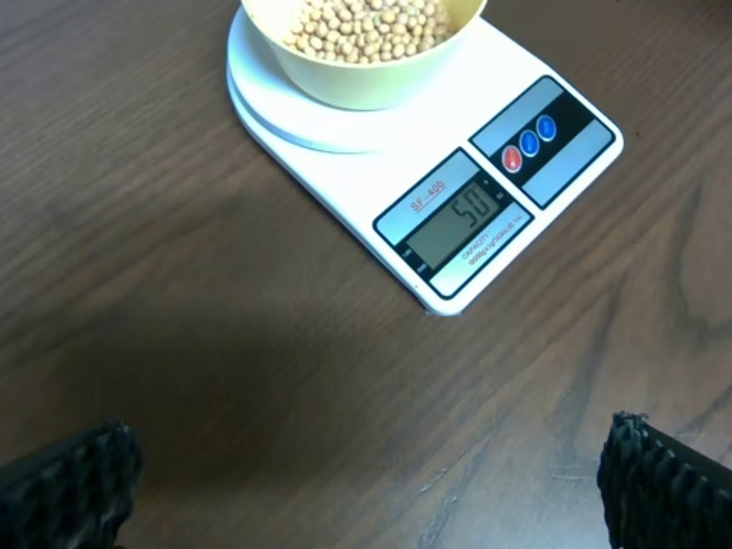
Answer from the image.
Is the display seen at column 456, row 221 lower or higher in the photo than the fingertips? The display seen at column 456, row 221 is higher in the photo.
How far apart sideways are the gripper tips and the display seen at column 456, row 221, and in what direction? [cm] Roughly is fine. Best guess: 4 centimetres to the right.
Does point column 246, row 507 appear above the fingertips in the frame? No.
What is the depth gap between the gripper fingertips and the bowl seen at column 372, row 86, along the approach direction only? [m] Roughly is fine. 0.17 metres more.
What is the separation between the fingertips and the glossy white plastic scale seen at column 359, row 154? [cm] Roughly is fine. 19 centimetres, roughly.
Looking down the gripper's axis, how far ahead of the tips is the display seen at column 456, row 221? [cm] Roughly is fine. It's 17 centimetres.
